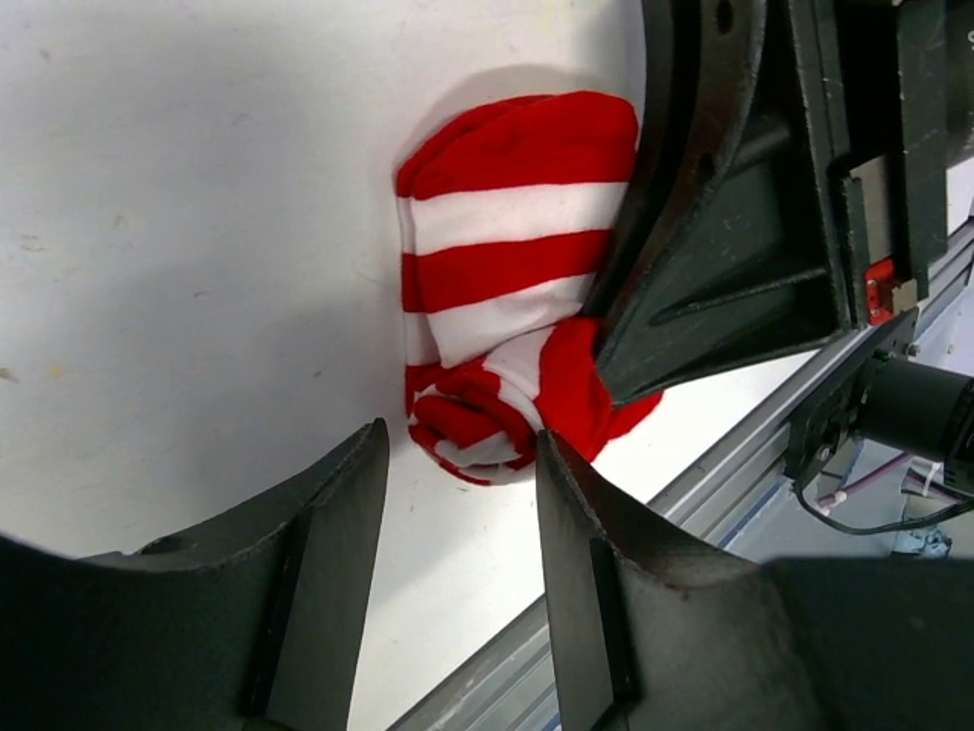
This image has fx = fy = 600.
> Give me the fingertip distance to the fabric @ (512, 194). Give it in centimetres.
6.7 centimetres
